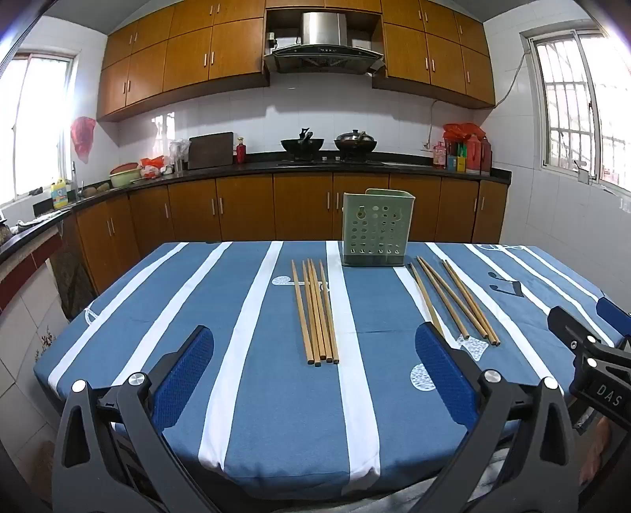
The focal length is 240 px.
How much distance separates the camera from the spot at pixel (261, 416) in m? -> 0.190 meters
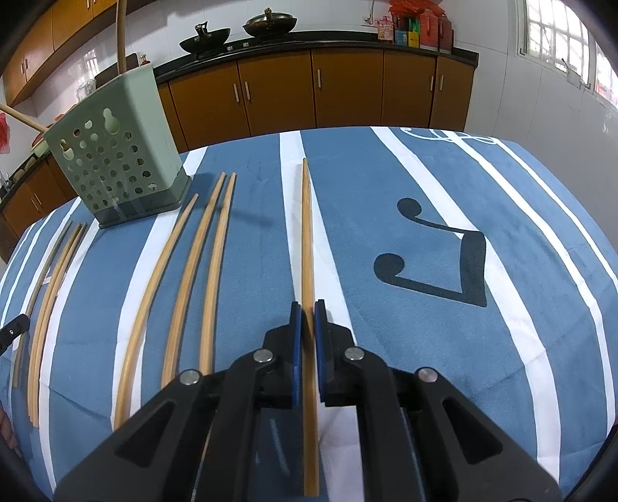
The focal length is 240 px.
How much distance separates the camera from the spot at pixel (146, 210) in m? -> 0.205 meters
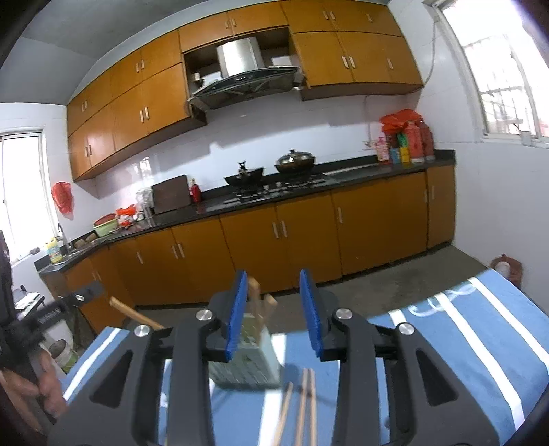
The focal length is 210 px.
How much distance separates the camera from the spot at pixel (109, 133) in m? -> 1.388 meters
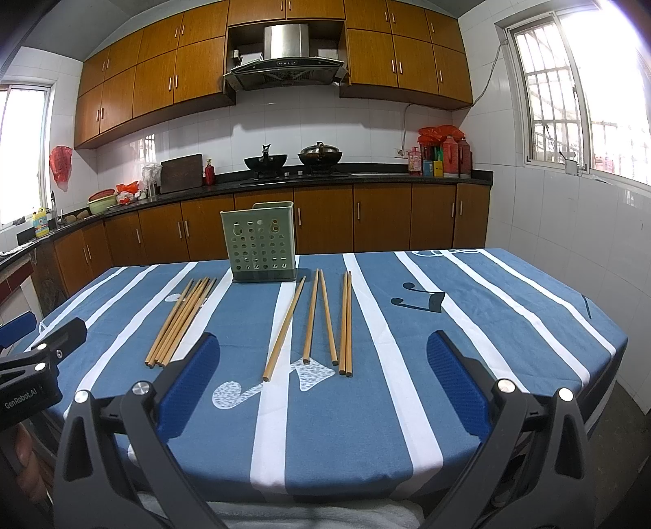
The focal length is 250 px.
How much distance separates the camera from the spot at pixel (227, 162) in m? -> 1.905 meters
